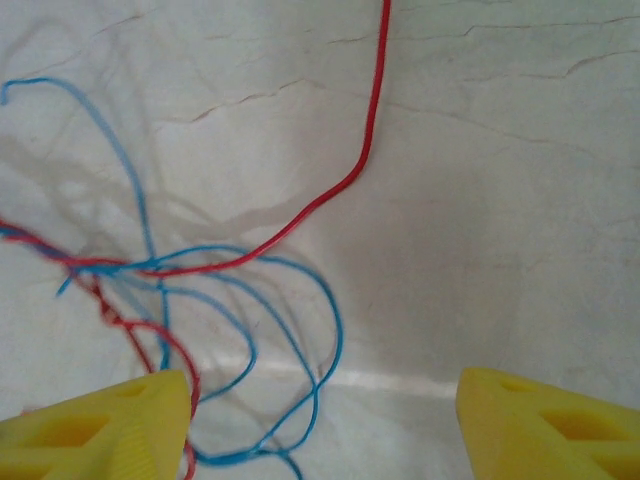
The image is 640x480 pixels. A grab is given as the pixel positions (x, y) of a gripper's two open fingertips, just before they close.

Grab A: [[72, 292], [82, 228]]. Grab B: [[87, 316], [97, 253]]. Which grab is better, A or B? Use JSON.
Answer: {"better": "A", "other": "slips"}

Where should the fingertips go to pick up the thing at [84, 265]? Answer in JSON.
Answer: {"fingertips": [[81, 283], [84, 241]]}

